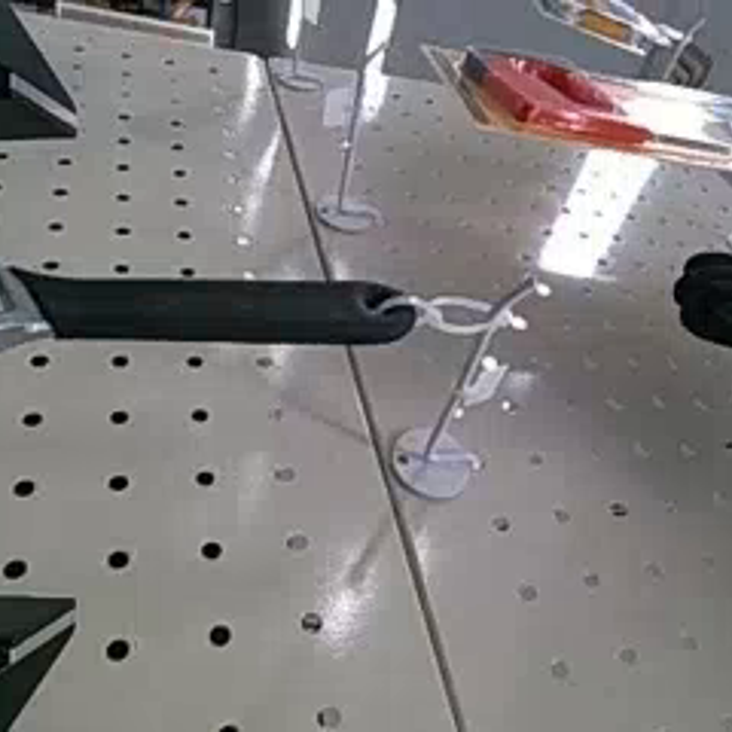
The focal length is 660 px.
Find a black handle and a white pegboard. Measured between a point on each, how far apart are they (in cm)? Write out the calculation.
Black handle: pixel (221, 312), depth ~ 16.6 cm
White pegboard: pixel (141, 480), depth ~ 22.9 cm
Gap in the image plane ~ 6.9 cm
Depth gap = 22.9 - 16.6 = 6.3 cm
Distance = sqrt(gap in the image plane**2 + depth gap**2) = sqrt(6.9**2 + 6.3**2) = 9.3 cm
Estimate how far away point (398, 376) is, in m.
0.301
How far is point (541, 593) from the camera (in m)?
0.242
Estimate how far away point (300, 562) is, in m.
0.225
